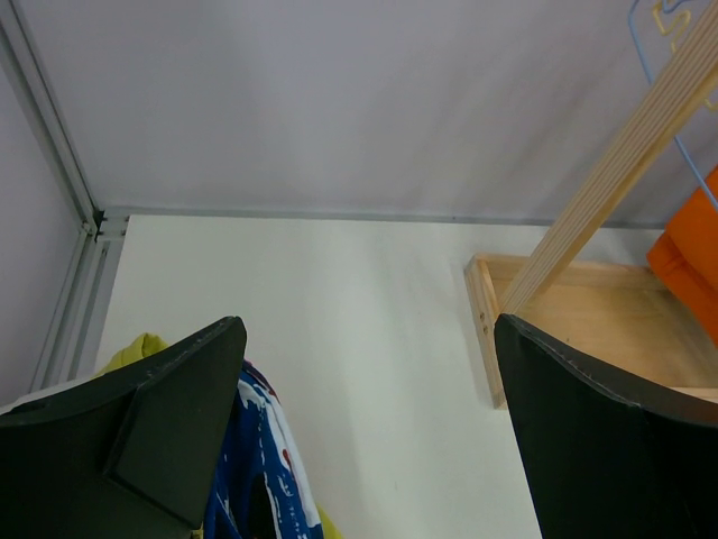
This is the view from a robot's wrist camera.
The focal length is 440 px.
How long would a straight line from the spot at [239, 368] to the spot at [507, 451] be in cm?
Answer:
about 50.6 cm
What depth would a depth sensor at the camera report for the spot at [507, 451] in cm?
Answer:
about 55.5 cm
The spot at [300, 477] from the spot at [333, 188], distance in cm?
Answer:
about 50.6 cm
Given 30 cm, is the spot at [385, 432] nearer the camera than that? (Y/N)
Answer:
N
